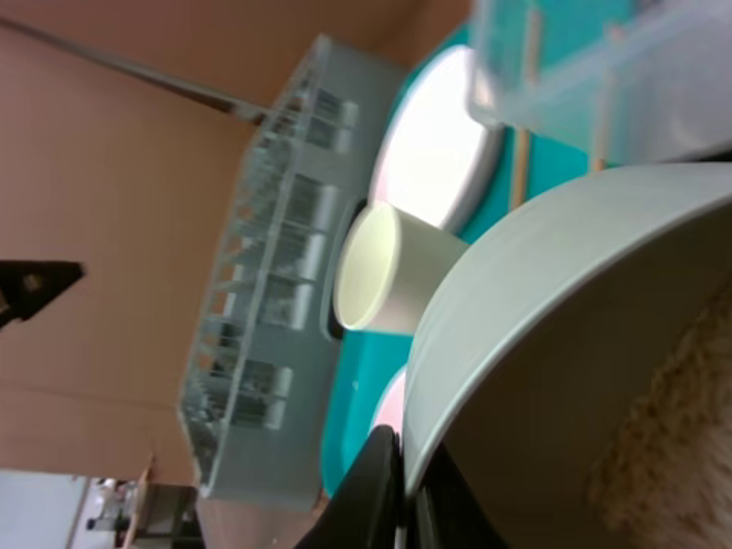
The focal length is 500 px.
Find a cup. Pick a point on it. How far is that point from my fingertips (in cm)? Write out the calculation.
Where the fingertips would meet: pixel (402, 454), depth ~ 9.5 cm
Cup: pixel (398, 256), depth ~ 26.0 cm
Ahead = object depth - fingertip depth = 26.0 - 9.5 = 16.5 cm
Right of the fingertips ~ -0.2 cm
Down from the fingertips ~ -4.3 cm
Straight-line distance = sqrt(ahead**2 + right**2 + down**2) = sqrt(16.5**2 + (-0.2)**2 + (-4.3)**2) = 17.1 cm
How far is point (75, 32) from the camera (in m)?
0.848
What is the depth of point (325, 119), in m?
0.509
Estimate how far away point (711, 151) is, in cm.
16.9
